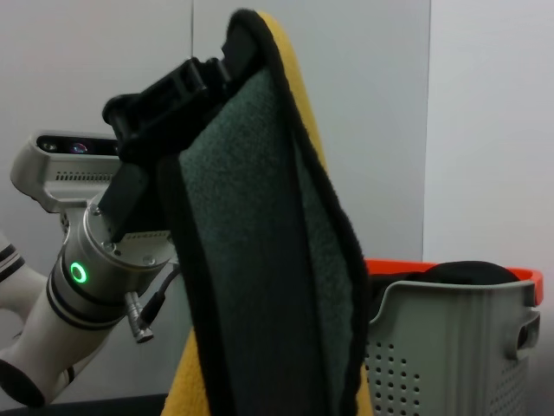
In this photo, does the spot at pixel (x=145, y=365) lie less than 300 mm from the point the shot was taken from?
no
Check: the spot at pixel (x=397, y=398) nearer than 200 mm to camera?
no
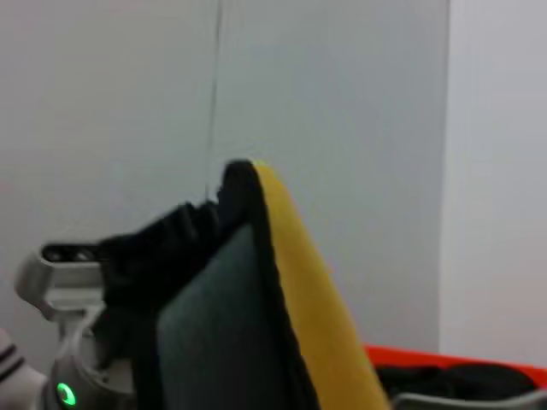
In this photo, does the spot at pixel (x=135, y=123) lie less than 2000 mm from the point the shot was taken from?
yes
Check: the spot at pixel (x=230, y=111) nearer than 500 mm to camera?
no
